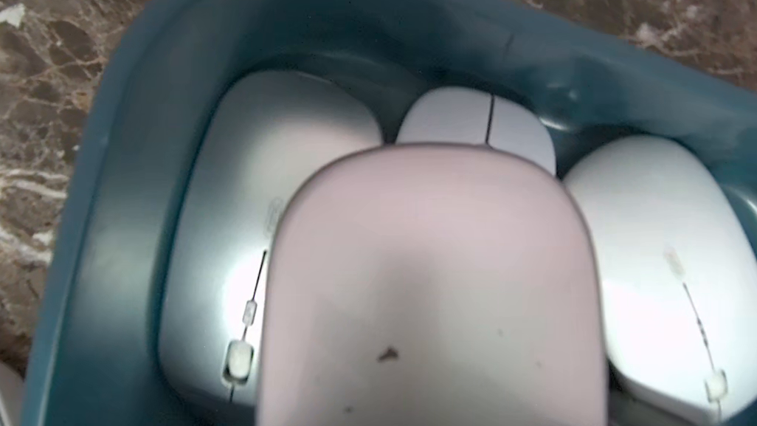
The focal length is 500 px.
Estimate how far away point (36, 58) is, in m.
0.161
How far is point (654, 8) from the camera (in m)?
0.182
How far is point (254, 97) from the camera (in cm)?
15.1
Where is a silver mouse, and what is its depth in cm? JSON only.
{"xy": [286, 121], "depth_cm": 15.1}
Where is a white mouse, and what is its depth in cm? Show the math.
Pixel: (690, 327)
Edges: (640, 135), (713, 424)
Span in the image = sqrt((713 - 640)^2 + (424 - 135)^2) = 298 px
Actual span: about 9.8 cm
Distance = focal length * actual span / span in the image = 500 * 9.8 / 298 = 16.4 cm
